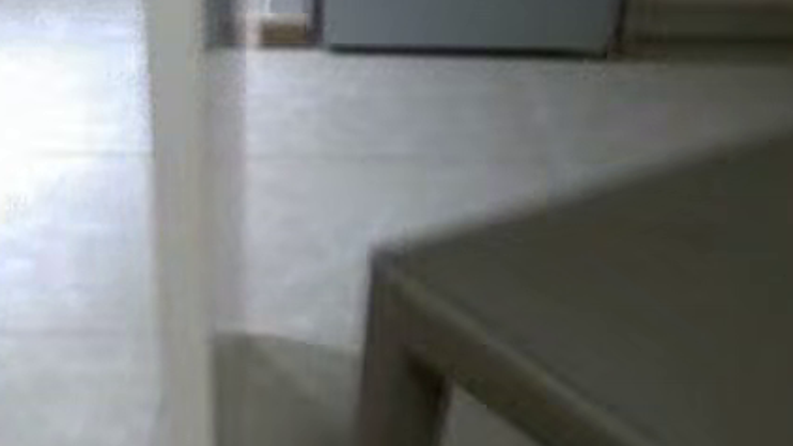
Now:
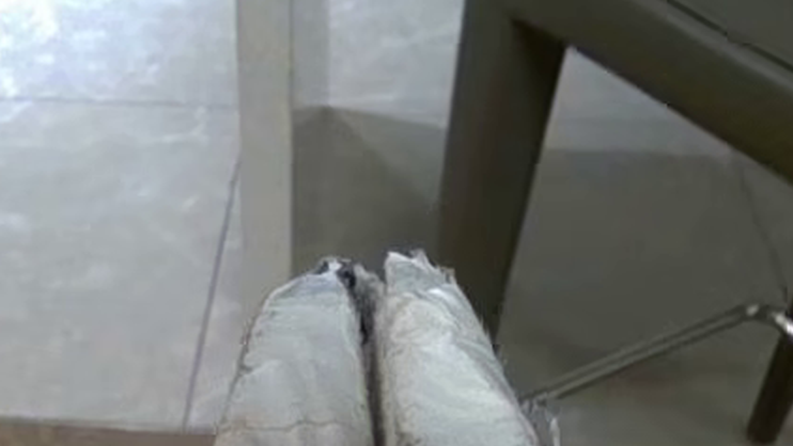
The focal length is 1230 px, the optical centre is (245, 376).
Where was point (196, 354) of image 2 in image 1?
out of view
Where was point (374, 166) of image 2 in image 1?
[291, 392]
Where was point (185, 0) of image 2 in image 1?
[106, 227]
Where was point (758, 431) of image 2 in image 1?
out of view
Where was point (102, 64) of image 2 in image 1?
[29, 294]
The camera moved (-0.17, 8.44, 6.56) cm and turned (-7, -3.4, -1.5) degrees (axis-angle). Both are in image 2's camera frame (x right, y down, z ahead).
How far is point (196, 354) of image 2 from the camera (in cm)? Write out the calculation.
Same point in image 1: out of view, so can't triangulate
Depth by eye ≈ 119.5 cm
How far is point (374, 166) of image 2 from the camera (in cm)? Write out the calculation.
Same point in image 1: (291, 392)
Lens distortion: small
With the camera's turn undone = (291, 392) rotated by (7, 3.4, 1.5) degrees = (366, 243)
Disparity in y = 243 - 166 = 77 px
Pixels from centre = 243 - 376 = -133 px
Depth = (focal length * move down - pixels from centre * move ahead) / disparity = (1230 * 8.44 - (-133) * 6.56) / 77 = (10381.2 - (-872.48)) / 77 = 11253.68 / 77 = 146.2 cm
